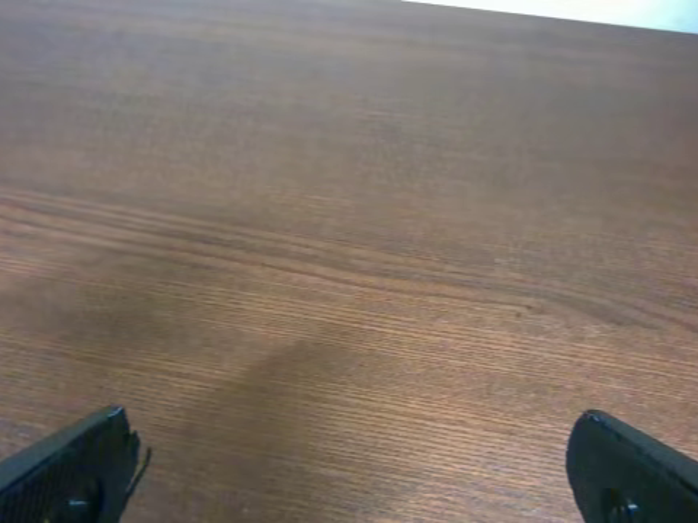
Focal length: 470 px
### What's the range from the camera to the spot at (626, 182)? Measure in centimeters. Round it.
Around 34 centimeters.

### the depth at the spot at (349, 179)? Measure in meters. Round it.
Roughly 0.33 meters from the viewpoint.

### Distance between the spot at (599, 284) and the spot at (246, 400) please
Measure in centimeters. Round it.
~21 centimeters

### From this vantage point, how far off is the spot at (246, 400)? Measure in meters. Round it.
The depth is 0.22 meters.

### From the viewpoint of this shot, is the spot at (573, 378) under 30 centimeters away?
Yep

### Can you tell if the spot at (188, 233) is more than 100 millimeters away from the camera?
Yep

